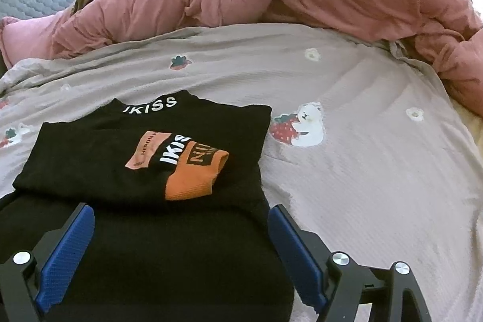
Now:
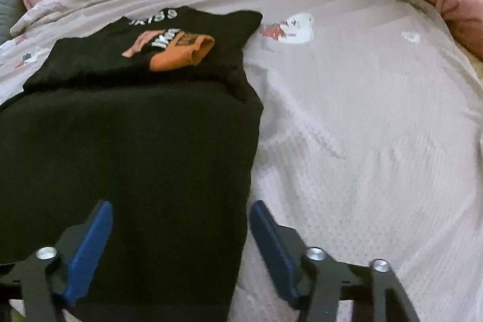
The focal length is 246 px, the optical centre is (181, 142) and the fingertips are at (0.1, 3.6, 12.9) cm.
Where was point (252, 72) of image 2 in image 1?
[273, 198]
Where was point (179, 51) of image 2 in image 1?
[194, 174]
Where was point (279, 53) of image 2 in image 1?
[296, 165]
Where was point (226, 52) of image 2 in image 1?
[245, 174]
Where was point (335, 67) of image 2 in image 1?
[352, 180]
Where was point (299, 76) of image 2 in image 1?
[320, 200]
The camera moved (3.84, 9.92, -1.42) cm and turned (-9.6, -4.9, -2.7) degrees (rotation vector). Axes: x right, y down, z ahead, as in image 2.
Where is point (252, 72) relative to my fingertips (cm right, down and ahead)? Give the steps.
In image 1: (273, 198)
Lens distortion: too large to triangulate
Estimated depth ~ 25.3 cm
Right of the camera ~ 7.7 cm
Down from the camera ~ -7.6 cm
Offset = (right, down, depth) - fingertips = (7.7, -7.6, 25.3) - (0.1, 3.6, 12.9) = (7.6, -11.2, 12.4) cm
Between the fingers? no
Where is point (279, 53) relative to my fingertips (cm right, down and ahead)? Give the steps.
In image 1: (296, 165)
Lens distortion: too large to triangulate
Estimated depth ~ 27.0 cm
Right of the camera ~ 12.0 cm
Down from the camera ~ -10.9 cm
Offset = (right, down, depth) - fingertips = (12.0, -10.9, 27.0) - (0.1, 3.6, 12.9) = (11.9, -14.5, 14.1) cm
Between the fingers? no
